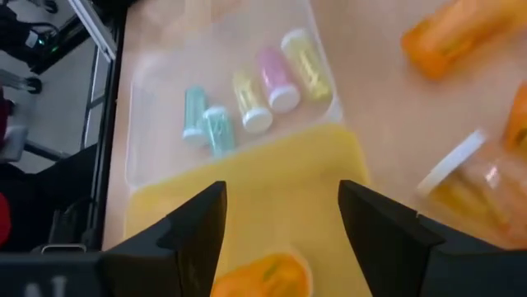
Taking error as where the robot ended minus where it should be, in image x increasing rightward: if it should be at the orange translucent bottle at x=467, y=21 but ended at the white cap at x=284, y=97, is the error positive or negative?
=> Negative
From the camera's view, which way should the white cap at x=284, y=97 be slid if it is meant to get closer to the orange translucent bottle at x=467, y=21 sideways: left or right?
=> Right
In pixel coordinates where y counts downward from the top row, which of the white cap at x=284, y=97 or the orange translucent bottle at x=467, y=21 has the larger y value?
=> The white cap
